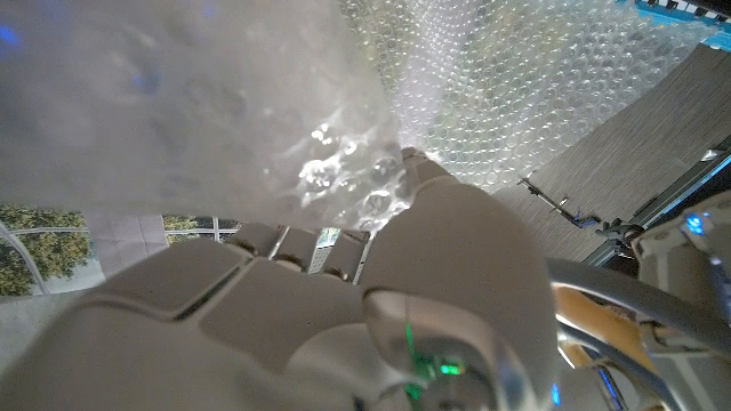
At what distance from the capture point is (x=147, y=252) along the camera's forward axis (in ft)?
2.20

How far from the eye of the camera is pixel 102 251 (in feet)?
2.08

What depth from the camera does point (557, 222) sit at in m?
1.77

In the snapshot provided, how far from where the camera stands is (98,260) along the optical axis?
0.64 m

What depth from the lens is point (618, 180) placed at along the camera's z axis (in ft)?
4.87

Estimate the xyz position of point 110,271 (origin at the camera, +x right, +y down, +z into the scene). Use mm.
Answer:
(-680, 138, 664)

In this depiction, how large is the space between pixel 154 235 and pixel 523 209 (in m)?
2.17

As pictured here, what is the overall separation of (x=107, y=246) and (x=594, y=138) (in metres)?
2.26

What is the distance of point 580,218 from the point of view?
1660mm

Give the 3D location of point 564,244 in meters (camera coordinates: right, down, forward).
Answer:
(1.348, 0.198, 1.763)

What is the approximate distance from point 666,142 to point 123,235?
2271mm

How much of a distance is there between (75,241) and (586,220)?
2333mm

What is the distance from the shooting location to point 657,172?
4.439 ft

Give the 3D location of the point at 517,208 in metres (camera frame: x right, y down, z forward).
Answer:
(1.154, -0.041, 1.987)

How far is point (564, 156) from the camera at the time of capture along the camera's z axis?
5.531 ft

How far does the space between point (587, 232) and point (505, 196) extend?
0.57 meters

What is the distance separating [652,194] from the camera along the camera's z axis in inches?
54.50
